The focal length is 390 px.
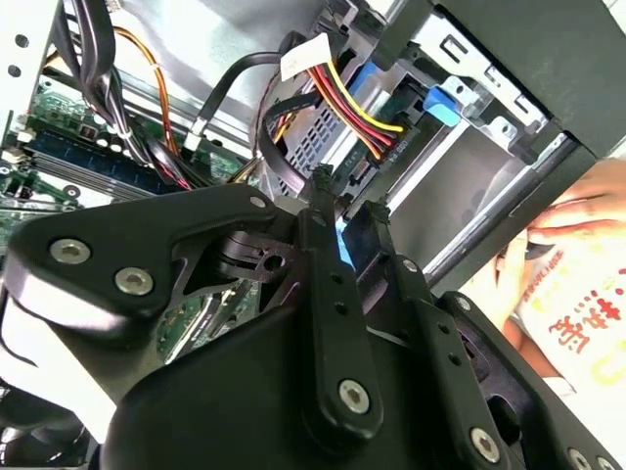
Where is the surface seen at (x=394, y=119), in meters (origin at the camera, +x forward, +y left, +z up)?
(0.173, -0.037, 0.050)

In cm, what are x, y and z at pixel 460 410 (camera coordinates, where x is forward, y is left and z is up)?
(7.0, -2.7, -3.2)

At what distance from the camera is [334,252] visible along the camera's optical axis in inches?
4.25

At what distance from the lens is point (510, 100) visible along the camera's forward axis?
159mm

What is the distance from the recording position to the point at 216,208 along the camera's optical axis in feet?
0.320

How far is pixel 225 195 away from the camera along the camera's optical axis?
10.5 cm

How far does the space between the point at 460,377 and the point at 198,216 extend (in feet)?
0.220

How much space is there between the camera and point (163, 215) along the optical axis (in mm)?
86

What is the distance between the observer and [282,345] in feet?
0.249

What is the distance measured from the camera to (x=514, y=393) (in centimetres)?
9.4

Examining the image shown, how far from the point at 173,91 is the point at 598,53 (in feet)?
0.842

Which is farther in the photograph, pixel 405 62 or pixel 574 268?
pixel 574 268

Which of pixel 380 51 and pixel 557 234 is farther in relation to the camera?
pixel 557 234

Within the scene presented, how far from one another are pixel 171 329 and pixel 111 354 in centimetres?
30.7

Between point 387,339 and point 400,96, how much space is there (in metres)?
0.118

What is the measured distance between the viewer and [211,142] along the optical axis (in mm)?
309

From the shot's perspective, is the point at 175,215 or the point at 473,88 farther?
the point at 473,88

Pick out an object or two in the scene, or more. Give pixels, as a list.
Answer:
- flat blue wire (343, 245)
